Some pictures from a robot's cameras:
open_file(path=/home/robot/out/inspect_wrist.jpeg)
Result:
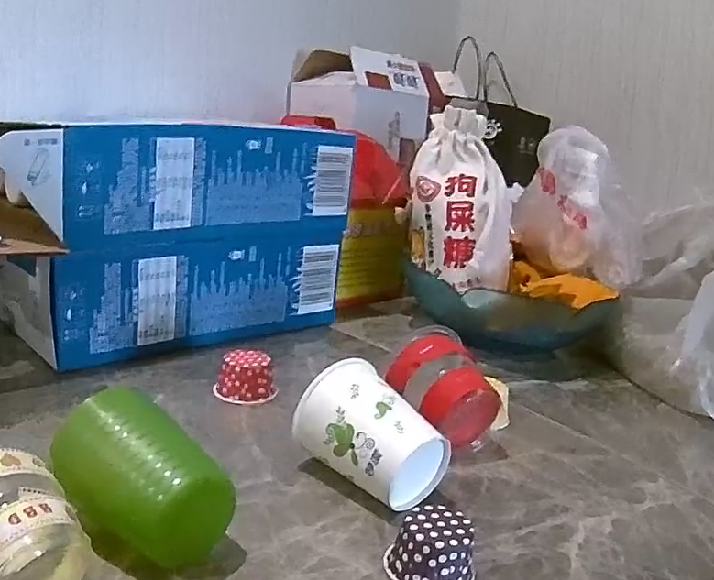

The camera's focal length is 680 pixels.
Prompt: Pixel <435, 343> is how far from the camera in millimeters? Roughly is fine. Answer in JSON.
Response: {"value_mm": 492}

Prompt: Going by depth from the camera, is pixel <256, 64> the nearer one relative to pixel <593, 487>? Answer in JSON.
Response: {"value": false}

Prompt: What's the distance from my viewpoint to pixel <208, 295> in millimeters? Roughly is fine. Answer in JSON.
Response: {"value_mm": 607}

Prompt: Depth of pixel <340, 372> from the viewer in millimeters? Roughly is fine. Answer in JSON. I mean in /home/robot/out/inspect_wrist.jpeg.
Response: {"value_mm": 416}

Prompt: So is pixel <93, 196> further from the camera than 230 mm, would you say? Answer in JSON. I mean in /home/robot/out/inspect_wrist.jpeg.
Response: {"value": true}

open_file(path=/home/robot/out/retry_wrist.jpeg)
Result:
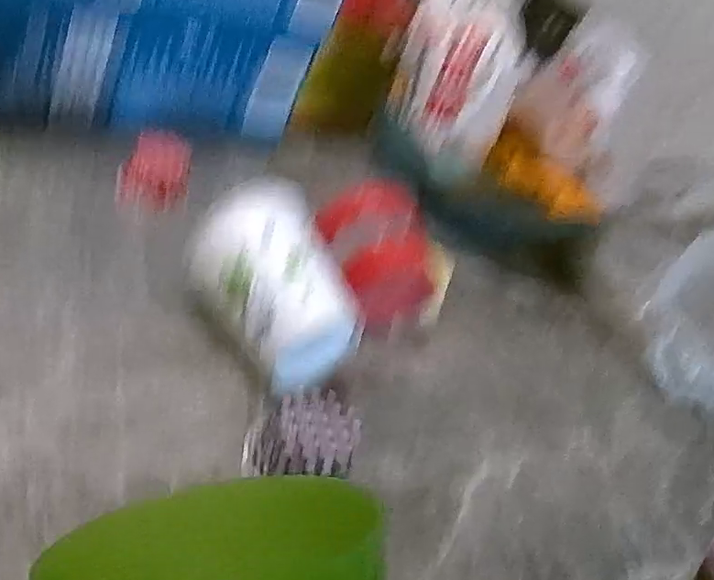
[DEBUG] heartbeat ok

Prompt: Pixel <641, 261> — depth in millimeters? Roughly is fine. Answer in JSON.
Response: {"value_mm": 619}

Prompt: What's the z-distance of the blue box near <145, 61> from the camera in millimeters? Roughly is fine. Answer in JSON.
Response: {"value_mm": 490}

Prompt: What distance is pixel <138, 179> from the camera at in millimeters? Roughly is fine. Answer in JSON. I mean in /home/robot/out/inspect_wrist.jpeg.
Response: {"value_mm": 523}

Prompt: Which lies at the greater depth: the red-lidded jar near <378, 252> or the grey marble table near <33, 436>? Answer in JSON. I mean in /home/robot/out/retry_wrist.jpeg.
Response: {"value": "red-lidded jar"}

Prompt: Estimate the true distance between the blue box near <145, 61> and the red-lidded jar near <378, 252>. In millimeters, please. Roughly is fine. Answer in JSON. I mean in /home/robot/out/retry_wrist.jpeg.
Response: {"value_mm": 248}

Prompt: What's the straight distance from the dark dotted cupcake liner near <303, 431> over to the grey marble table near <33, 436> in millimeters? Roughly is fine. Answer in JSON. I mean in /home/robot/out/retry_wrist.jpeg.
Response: {"value_mm": 110}

